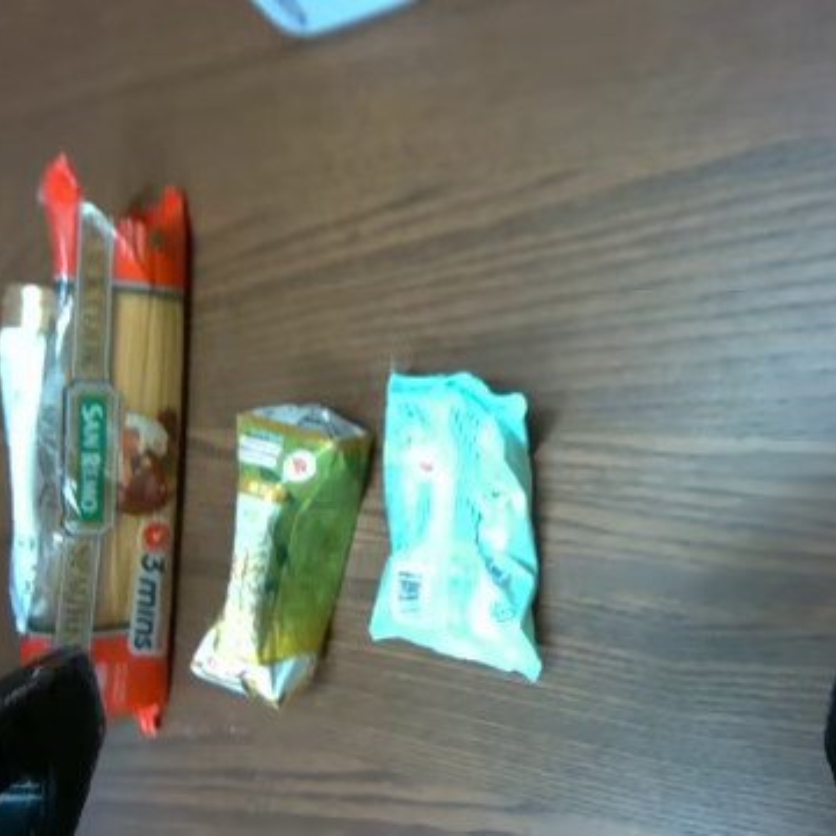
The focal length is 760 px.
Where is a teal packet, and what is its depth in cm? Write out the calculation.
Location: (463, 523)
Edges: (456, 372), (456, 658)
Apparent size = 658 − 372 = 286 px
True size ≈ 12.6 cm
Depth = focal length × true size ÷ apparent size = 760 × 12.6 ÷ 286 = 33.5 cm
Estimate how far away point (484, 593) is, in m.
0.32
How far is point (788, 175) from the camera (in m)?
0.30
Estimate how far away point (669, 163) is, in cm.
32.0
